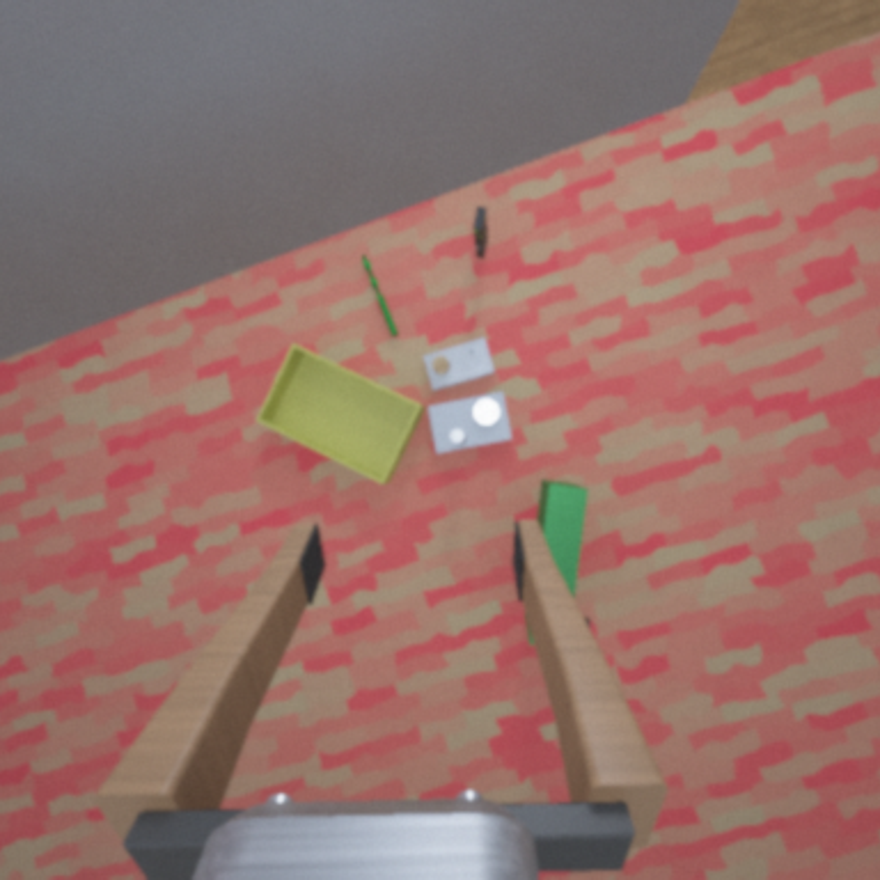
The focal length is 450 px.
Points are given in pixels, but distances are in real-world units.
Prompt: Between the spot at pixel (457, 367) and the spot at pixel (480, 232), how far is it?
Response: 146mm

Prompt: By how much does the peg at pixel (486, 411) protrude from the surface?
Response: 7mm

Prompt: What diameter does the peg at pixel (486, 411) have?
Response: 28mm

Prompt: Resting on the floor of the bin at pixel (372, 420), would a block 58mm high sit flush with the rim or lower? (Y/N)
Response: N

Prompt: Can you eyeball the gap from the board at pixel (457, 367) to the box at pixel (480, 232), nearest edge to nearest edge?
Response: 97mm

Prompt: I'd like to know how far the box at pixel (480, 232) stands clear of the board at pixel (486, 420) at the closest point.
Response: 163mm

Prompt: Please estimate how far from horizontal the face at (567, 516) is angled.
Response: 0 deg

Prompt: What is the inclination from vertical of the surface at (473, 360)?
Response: 90 deg

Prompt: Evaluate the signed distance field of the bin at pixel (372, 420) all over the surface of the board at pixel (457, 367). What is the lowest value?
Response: 23mm

